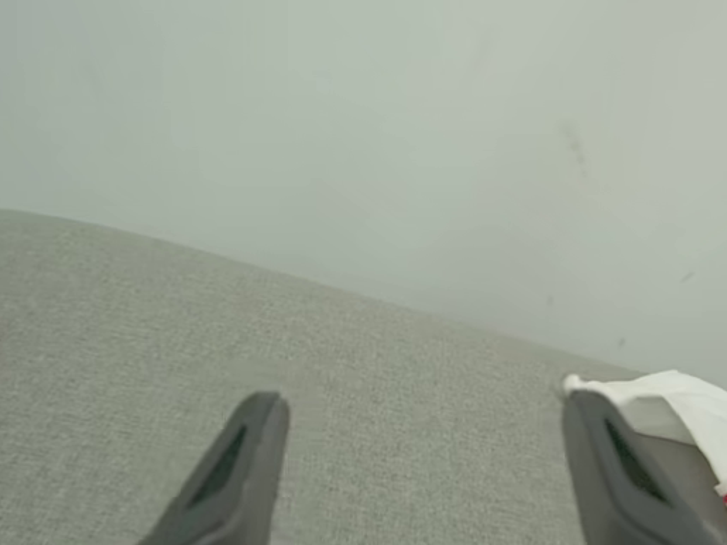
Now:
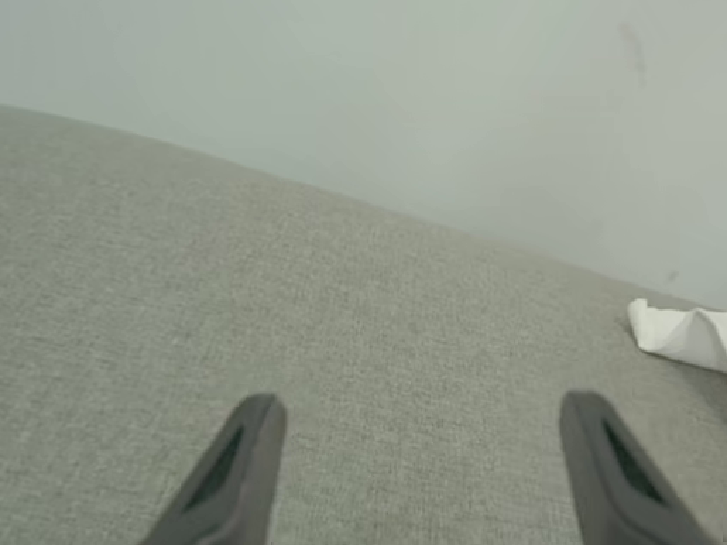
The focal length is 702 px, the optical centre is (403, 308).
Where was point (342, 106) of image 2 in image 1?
[320, 199]
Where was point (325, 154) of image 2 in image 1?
[306, 241]
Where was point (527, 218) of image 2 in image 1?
[491, 294]
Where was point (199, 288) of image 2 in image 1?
[196, 370]
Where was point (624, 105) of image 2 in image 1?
[573, 193]
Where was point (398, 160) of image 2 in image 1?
[372, 245]
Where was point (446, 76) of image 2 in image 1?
[413, 171]
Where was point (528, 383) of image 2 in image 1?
[470, 443]
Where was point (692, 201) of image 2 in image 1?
[640, 276]
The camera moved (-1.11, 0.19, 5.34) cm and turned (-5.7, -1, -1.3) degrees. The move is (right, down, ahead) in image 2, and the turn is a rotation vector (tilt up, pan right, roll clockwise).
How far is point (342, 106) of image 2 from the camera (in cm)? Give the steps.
In image 1: (320, 199)
Lens distortion: small
With the camera's turn undone = (320, 199) rotated by (5.7, 1, 1.3) degrees = (334, 125)
Shift in y = 125 − 106 = 19 px
Pixels from centre = 125 − 308 = -183 px
Depth = (focal length × move down − pixels from centre × move ahead) ÷ shift = (702 × 0.19 − (-183) × 5.34) ÷ 19 = (133.38 − (-977.22)) ÷ 19 = 1110.6 ÷ 19 = 58.5 cm
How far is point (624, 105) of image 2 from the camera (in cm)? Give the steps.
In image 1: (573, 193)
Lens distortion: small
With the camera's turn undone = (573, 193) rotated by (5.7, 1, 1.3) degrees = (593, 123)
Shift in x = 593 − 624 = -31 px
Pixels from centre = 593 − 403 = 190 px
Depth = (focal length × move right − pixels from centre × move ahead) ÷ shift = (702 × (-1.11) − 190 × 5.34) ÷ (-31) = (-779.22 − 1014.6) ÷ (-31) = -1793.82 ÷ (-31) = 57.9 cm
